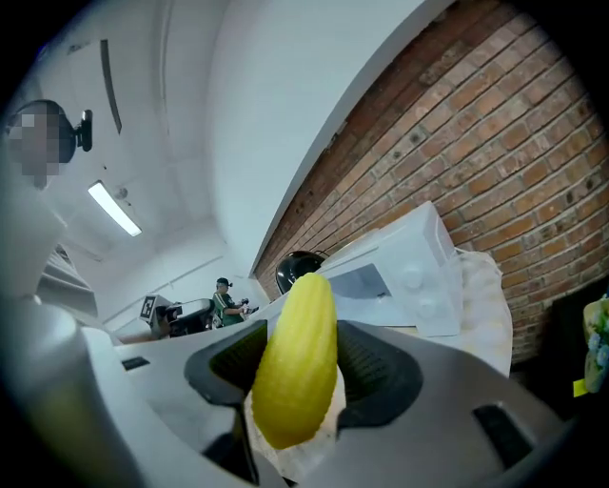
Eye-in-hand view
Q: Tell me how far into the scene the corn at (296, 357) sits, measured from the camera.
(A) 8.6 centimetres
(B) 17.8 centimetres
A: A
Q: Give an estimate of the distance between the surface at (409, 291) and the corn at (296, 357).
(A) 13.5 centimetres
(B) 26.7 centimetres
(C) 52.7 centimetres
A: B
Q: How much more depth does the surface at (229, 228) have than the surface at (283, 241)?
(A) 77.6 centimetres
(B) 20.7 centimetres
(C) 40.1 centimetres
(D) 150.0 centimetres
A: A
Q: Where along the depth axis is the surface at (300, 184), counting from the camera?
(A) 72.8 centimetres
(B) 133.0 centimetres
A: A
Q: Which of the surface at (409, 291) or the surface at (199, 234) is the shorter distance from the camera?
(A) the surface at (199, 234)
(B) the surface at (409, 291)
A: B
